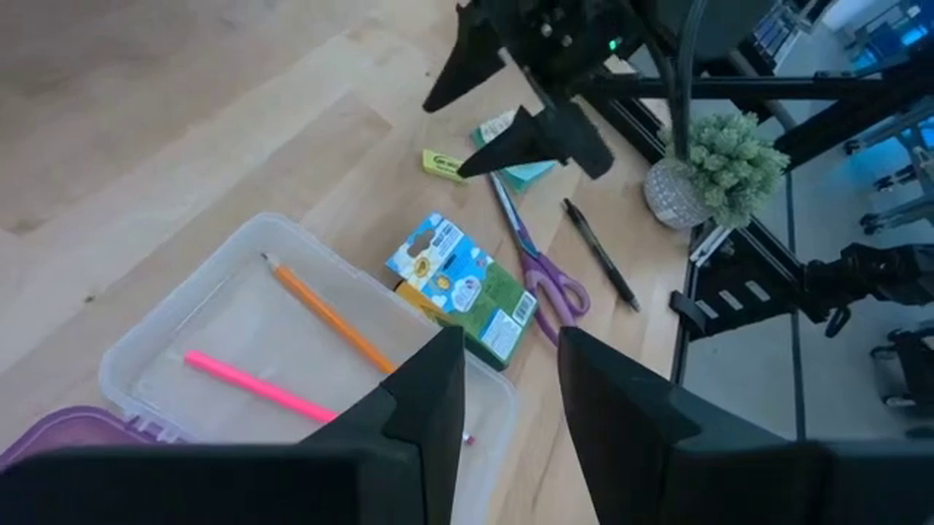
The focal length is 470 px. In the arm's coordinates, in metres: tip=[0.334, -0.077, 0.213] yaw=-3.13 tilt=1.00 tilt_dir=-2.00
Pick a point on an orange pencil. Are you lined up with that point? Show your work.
Orange pencil: at (296, 286)
Where the gripper would land, going straight down: (275, 458)
Error right in the image ~ -0.009 m, ignoring height (the point only appears right of the landing spot because of the viewpoint)
Error up in the image ~ 0.103 m
Image right, in the arm's axes = (cos(yaw), sin(yaw)) = (cos(-3.13), sin(-3.13)) = (-1.000, -0.012)
Image up, in the arm's axes = (-sin(yaw), cos(yaw)) = (0.012, -1.000)
Move = error right * image right + error up * image up = -0.009 * (-1.000, -0.012) + 0.103 * (0.012, -1.000) = (0.010, -0.103) m
Goal = tip + move = (0.334, -0.077) + (0.010, -0.103) = (0.344, -0.180) m
Length of the move = sqrt(0.010**2 + (-0.103)**2) = 0.103 m
Lined up (within 0.02 m)? 0.103 >= 0.02, so no
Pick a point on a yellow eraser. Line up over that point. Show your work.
Yellow eraser: at (440, 162)
Where the gripper would land, going straight down: (275, 458)
Error right in the image ~ 0.091 m
Error up in the image ~ 0.256 m
Image right, in the arm's axes = (cos(yaw), sin(yaw)) = (cos(-3.13), sin(-3.13)) = (-1.000, -0.012)
Image up, in the arm's axes = (-sin(yaw), cos(yaw)) = (0.012, -1.000)
Move = error right * image right + error up * image up = 0.091 * (-1.000, -0.012) + 0.256 * (0.012, -1.000) = (-0.088, -0.257) m
Goal = tip + move = (0.334, -0.077) + (-0.088, -0.257) = (0.246, -0.334) m
Length of the move = sqrt((-0.088)**2 + (-0.257)**2) = 0.272 m
Lined up already (within 0.02 m)? 0.272 >= 0.02, so no
